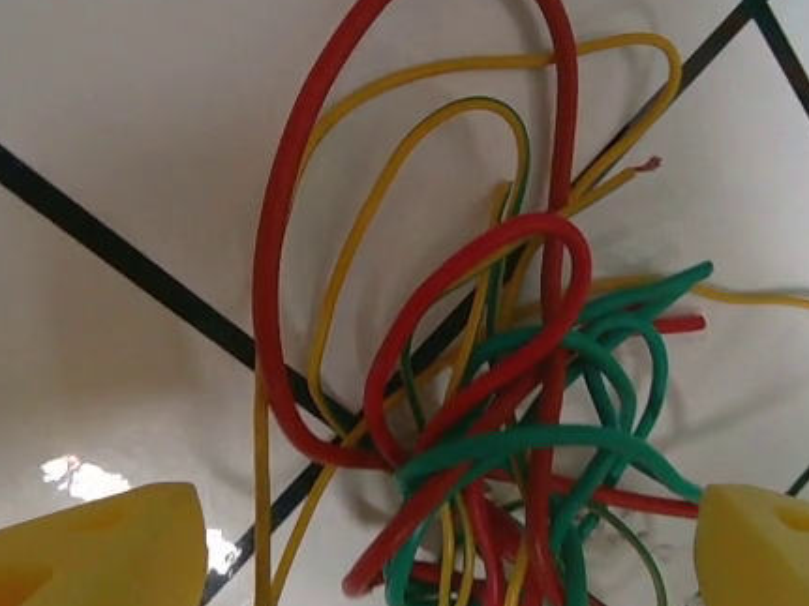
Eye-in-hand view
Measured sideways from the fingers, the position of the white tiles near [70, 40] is 4.7 cm to the left.
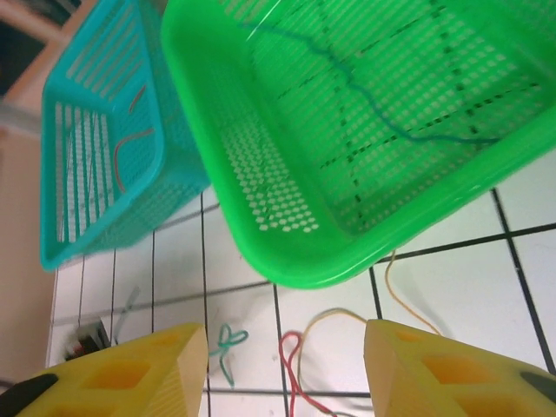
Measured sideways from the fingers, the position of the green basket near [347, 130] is 6.2 cm to the right.
